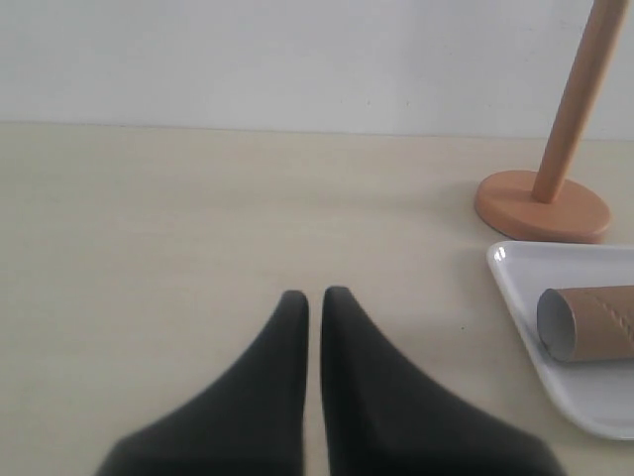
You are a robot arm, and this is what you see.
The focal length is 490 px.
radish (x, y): No radish visible.
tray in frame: Yes.
